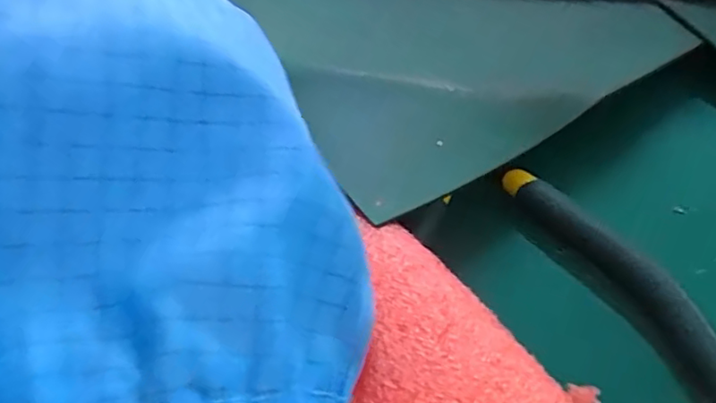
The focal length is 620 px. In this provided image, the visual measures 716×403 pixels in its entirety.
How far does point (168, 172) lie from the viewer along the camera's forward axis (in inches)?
4.20

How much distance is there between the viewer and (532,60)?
20.4 cm

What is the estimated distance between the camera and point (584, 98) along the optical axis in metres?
0.192

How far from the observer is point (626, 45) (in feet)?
0.665

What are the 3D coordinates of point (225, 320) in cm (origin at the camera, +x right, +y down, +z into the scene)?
(-2.0, 1.8, 9.7)

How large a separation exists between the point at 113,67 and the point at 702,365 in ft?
0.493

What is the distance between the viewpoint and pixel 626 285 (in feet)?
0.556

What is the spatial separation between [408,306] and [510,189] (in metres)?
0.068

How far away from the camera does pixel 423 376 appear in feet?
0.438

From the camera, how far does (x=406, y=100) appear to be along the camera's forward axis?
0.201m

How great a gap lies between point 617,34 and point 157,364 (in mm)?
183

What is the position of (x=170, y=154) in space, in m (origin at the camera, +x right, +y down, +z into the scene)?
(-0.032, -0.008, 0.107)

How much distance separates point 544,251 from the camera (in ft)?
0.612

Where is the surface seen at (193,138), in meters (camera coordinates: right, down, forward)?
(-0.029, -0.011, 0.109)

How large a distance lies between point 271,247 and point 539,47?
143 mm

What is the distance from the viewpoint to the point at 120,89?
0.331 ft
